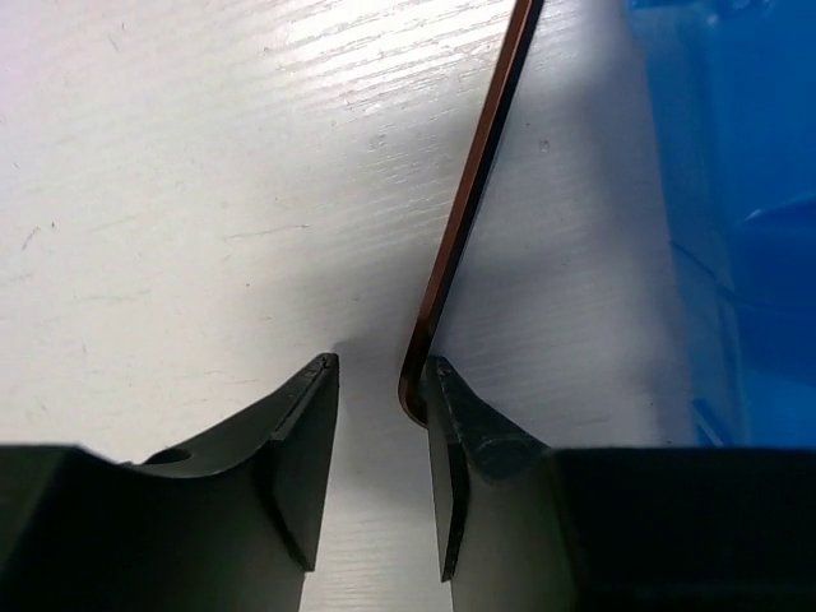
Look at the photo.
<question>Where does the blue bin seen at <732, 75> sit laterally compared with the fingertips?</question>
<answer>right by 4.9 centimetres</answer>
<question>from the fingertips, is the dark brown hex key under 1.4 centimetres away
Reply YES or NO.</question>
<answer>NO</answer>
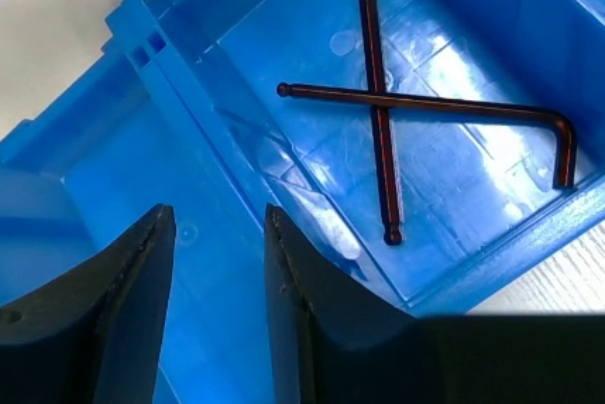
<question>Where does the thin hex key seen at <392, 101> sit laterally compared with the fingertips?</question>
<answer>right by 9.0 centimetres</answer>
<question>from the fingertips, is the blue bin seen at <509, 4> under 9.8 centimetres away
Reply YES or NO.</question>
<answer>NO</answer>
